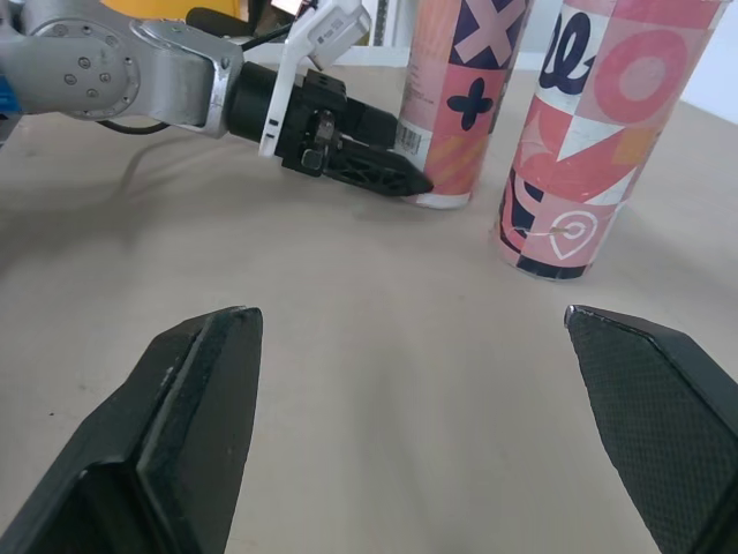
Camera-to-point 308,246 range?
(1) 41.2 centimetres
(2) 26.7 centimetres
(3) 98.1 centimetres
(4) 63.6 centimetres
2

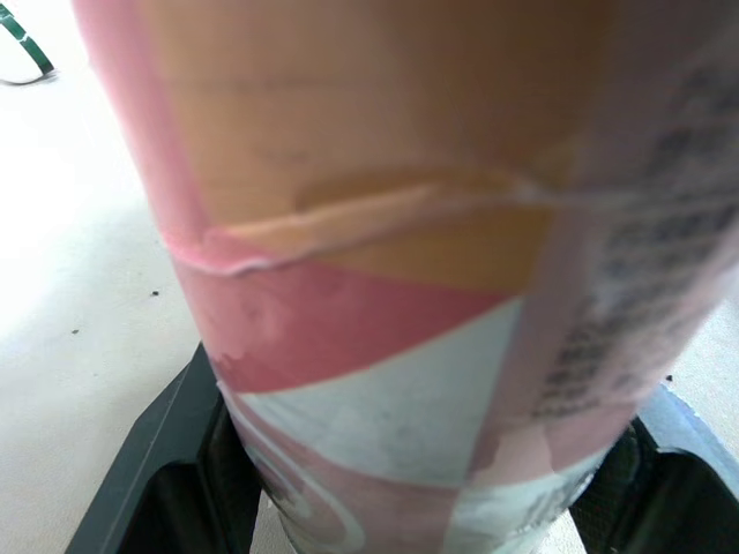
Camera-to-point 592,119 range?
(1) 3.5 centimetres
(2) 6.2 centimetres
1

